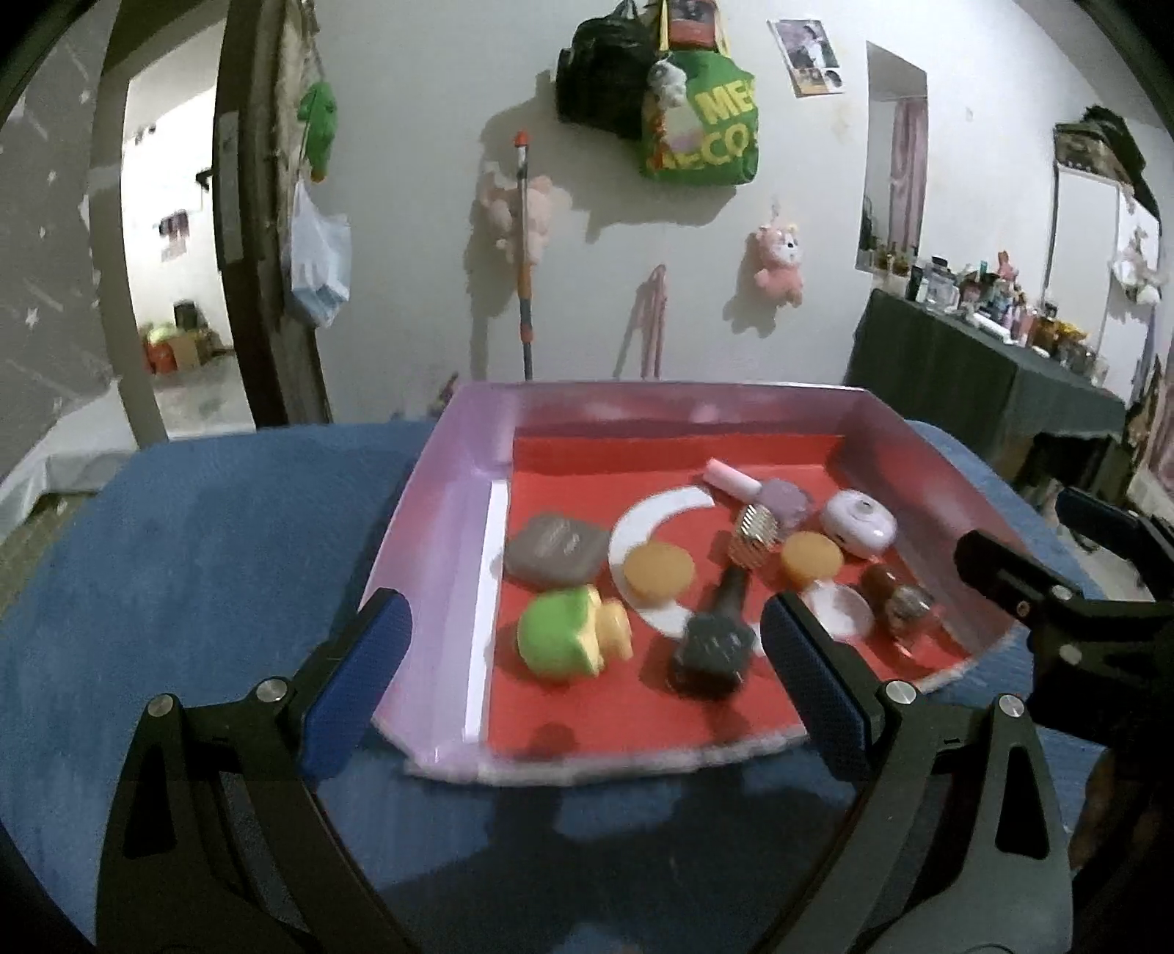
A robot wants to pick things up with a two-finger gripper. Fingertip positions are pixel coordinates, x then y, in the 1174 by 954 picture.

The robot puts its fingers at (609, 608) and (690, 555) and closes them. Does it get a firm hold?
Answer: Yes

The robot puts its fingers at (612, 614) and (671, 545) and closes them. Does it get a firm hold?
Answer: Yes

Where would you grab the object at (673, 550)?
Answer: [[608, 580], [702, 577]]

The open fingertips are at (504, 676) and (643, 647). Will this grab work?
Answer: Yes

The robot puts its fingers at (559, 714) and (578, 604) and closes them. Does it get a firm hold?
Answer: Yes

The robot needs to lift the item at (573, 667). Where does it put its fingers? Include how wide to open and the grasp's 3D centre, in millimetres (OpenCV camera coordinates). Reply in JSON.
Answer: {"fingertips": [[505, 650], [642, 651]], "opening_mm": 62, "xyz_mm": [-4, 82, 190]}

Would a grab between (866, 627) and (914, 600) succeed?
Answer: Yes

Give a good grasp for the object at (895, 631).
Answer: [[839, 564], [940, 663]]

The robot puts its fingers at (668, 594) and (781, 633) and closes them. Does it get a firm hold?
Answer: No

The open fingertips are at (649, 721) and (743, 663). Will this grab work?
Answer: No

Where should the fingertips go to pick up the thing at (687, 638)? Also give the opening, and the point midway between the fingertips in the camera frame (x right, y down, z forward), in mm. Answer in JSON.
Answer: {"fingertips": [[675, 621], [763, 658]], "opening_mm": 48, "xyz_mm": [65, 82, 199]}

